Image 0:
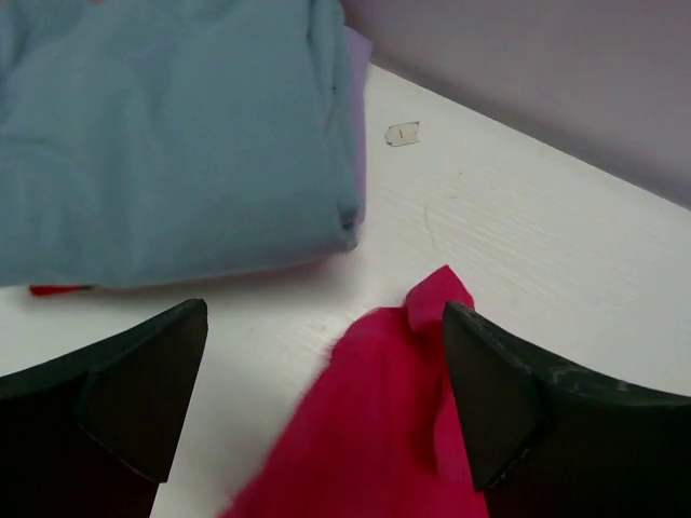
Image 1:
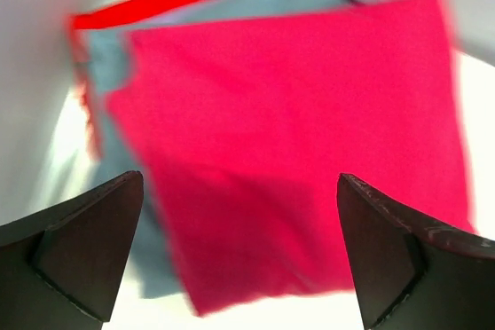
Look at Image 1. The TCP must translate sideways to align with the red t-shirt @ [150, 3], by 87 millimeters to the left.
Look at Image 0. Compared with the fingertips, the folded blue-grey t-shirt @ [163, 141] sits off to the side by 88 millimeters to the left.
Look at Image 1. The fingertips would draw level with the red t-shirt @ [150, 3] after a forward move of 213 millimeters.
